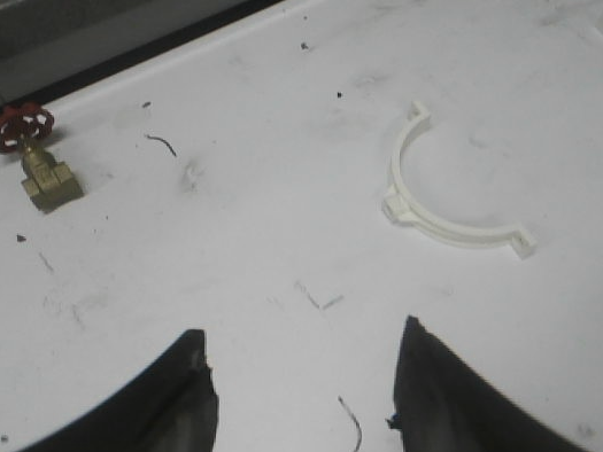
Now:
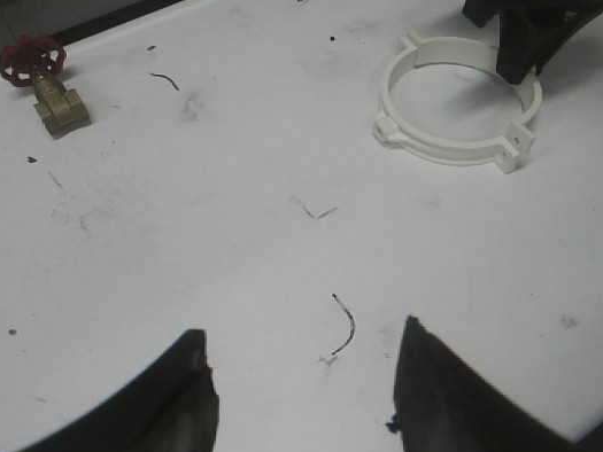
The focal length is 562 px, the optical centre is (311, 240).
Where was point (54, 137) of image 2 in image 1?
[44, 211]
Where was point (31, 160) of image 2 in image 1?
[20, 238]
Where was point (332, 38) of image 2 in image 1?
[339, 94]
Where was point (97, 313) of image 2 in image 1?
hidden
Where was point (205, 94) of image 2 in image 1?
[203, 160]
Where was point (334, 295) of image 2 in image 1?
[340, 398]
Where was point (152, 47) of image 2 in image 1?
[147, 104]
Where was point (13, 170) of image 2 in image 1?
[2, 249]
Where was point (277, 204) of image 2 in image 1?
[280, 292]
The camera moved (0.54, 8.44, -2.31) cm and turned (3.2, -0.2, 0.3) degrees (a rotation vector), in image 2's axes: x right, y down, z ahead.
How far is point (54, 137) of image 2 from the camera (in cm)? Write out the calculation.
Match in image 1: (44, 211)
Lens distortion: small
Without the rotation = (44, 211) rotated by (-3.2, 0.2, -0.3) degrees = (47, 244)
Parallax in y = 244 - 137 = 107 px
Pixels from centre = 244 - 240 = 4 px
Depth = (focal length * move down - pixels from centre * move ahead) / parallax = (562 * 8.44 - 4 * (-2.31)) / 107 = (4743.28 - (-9.24)) / 107 = 4752.52 / 107 = 44.4 cm
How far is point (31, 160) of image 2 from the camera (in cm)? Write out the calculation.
Match in image 1: (20, 238)
Lens distortion: small
Without the rotation = (20, 238) rotated by (-3.2, 0.2, -0.3) degrees = (22, 271)
Parallax in y = 271 - 160 = 111 px
Pixels from centre = 271 - 240 = 31 px
Depth = (focal length * move down - pixels from centre * move ahead) / parallax = (562 * 8.44 - 31 * (-2.31)) / 111 = (4743.28 - (-71.61)) / 111 = 4814.89 / 111 = 43.4 cm
